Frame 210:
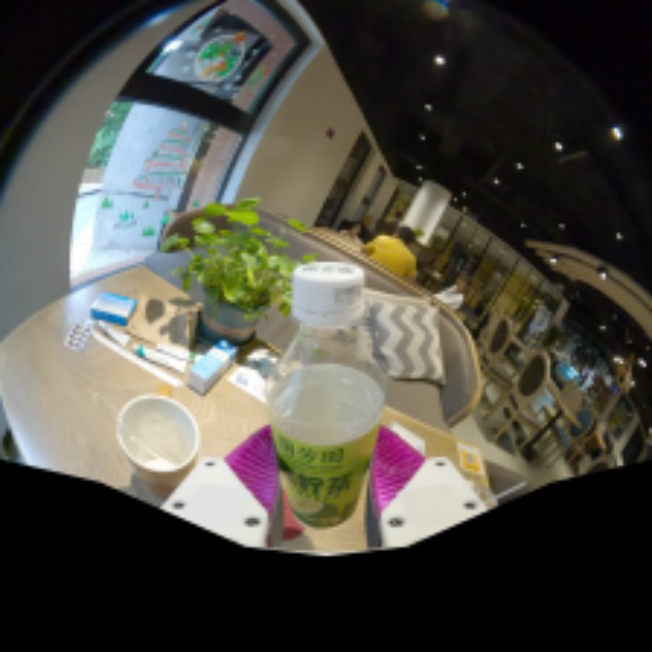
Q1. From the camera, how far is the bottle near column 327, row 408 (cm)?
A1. The distance between the lens and the bottle near column 327, row 408 is 9 cm.

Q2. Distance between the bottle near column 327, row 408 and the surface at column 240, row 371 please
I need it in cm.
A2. The real-world distance between the bottle near column 327, row 408 and the surface at column 240, row 371 is approximately 43 cm.

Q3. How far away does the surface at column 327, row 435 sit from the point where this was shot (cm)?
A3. The distance from the camera to the surface at column 327, row 435 is 9 cm.

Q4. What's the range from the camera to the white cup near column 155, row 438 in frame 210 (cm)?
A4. The white cup near column 155, row 438 in frame 210 has a depth from the camera of 22 cm.

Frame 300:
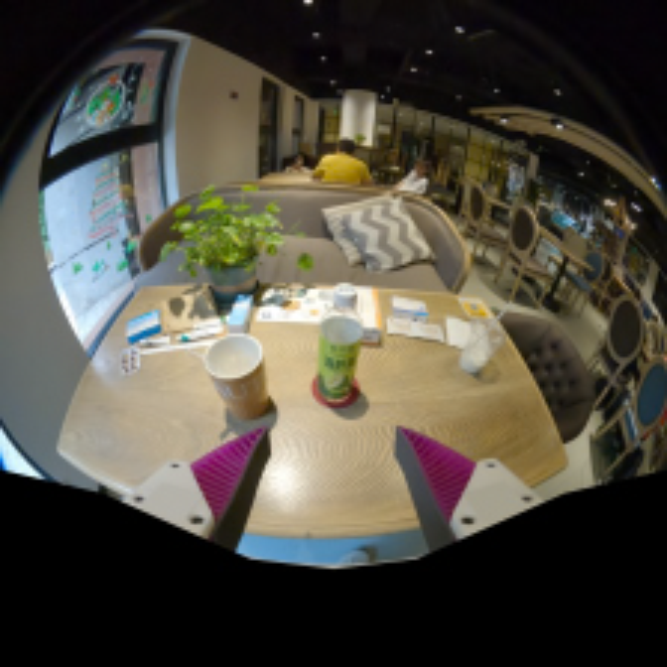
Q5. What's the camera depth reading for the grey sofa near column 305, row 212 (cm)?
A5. Along the camera's viewing axis, the grey sofa near column 305, row 212 is 145 cm out.

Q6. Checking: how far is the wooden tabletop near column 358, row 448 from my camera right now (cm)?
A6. The wooden tabletop near column 358, row 448 is at a depth of 39 cm.

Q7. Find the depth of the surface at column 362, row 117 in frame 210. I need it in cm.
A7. Along the camera's viewing axis, the surface at column 362, row 117 in frame 210 is 249 cm out.

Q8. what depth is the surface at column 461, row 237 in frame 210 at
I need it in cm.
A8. The estimated depth of the surface at column 461, row 237 in frame 210 from the camera is 531 cm.

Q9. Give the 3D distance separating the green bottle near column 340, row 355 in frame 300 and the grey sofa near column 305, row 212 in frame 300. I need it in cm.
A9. Going straight from the green bottle near column 340, row 355 in frame 300 to the grey sofa near column 305, row 212 in frame 300 covers 134 cm.

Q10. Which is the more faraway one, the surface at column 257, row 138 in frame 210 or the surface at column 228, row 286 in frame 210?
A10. As for the surface at column 257, row 138 in frame 210 and the surface at column 228, row 286 in frame 210, the farther away is the surface at column 257, row 138 in frame 210.

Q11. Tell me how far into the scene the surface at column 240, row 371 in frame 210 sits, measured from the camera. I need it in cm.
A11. From where the picture was taken, the surface at column 240, row 371 in frame 210 is about 48 cm away.

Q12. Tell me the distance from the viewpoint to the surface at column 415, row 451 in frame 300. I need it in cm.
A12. The z-distance from the camera to the surface at column 415, row 451 in frame 300 is 11 cm.

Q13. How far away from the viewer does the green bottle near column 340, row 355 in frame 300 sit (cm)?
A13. The z-distance from the camera to the green bottle near column 340, row 355 in frame 300 is 37 cm.

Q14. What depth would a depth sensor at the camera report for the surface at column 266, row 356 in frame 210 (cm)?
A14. In camera coordinates, the surface at column 266, row 356 in frame 210 has a depth of 56 cm.

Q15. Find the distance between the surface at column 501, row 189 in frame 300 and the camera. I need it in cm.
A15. The distance between the lens and the surface at column 501, row 189 in frame 300 is 497 cm.

